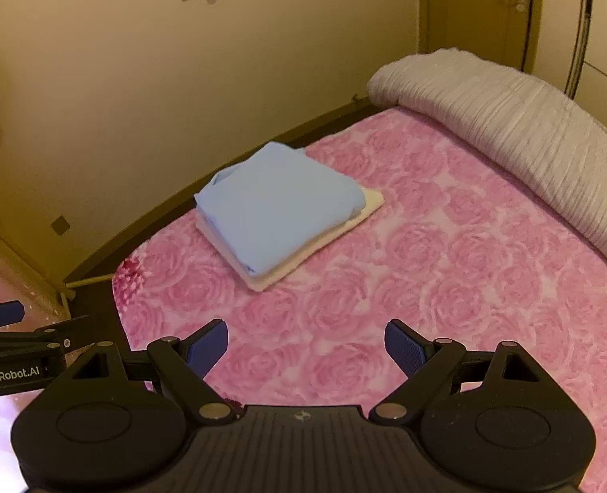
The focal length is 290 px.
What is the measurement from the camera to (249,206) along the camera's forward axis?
1.680 ft

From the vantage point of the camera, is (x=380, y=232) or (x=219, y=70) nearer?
(x=380, y=232)

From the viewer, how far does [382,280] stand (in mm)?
513

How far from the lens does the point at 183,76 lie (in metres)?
1.060

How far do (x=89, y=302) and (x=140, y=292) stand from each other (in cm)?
99.3

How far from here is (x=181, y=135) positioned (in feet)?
4.053

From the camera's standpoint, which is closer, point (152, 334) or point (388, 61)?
point (152, 334)

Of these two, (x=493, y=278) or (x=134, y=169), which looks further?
(x=134, y=169)

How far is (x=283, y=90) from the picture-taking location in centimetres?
139.9

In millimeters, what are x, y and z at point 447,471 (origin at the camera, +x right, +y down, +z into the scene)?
(25, 39, 36)

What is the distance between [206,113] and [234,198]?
963 mm

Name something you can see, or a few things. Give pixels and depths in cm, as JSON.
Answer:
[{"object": "rolled grey-white quilt", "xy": [506, 118], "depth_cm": 59.5}]

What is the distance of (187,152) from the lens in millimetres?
1310

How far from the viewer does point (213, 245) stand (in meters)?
0.566

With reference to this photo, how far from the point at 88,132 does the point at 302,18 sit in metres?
1.141

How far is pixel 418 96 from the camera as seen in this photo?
0.742 m

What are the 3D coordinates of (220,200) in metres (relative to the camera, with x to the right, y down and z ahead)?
(-0.149, -0.084, 0.519)

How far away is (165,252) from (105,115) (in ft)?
2.817
